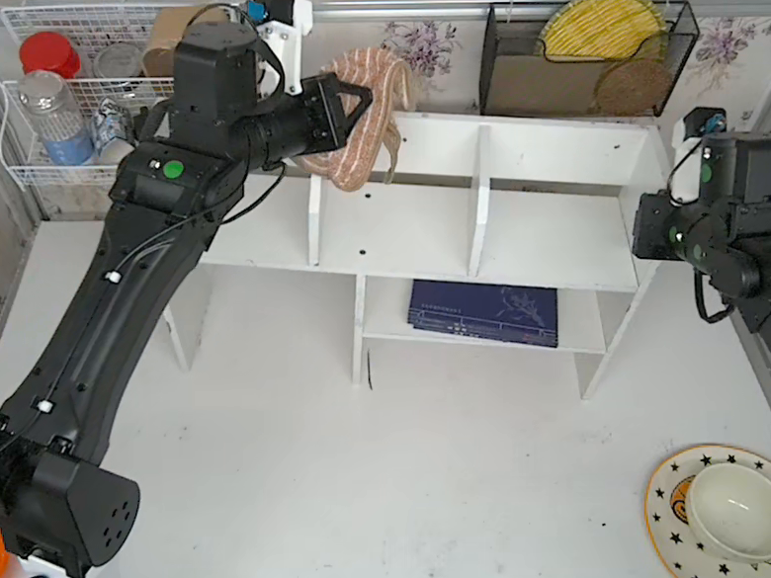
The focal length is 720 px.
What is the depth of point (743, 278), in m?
0.54
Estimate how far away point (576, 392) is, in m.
1.01
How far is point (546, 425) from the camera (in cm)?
97.3
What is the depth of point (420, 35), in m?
1.04
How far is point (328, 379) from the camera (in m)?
1.03
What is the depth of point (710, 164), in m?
0.60
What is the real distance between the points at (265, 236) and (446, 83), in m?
0.41
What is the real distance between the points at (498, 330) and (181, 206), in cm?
50.1
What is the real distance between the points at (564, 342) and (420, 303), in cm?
19.1
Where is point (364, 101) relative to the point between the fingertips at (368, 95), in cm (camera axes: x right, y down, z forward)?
-0.4, 0.9, -1.3
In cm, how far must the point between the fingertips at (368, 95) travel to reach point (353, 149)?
6.3
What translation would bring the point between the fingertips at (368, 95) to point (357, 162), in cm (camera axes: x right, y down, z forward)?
-1.1, 7.0, -1.7
